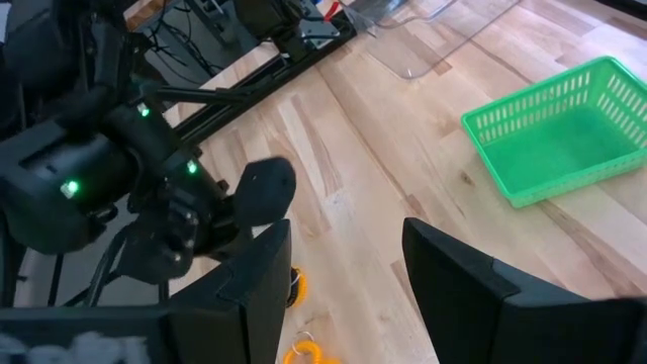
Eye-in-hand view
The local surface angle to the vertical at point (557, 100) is 9 degrees.
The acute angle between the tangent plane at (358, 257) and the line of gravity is 90 degrees.
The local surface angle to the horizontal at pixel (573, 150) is 1 degree.
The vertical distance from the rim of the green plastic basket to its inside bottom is 5.1 cm.
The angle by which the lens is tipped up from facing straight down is 40 degrees.
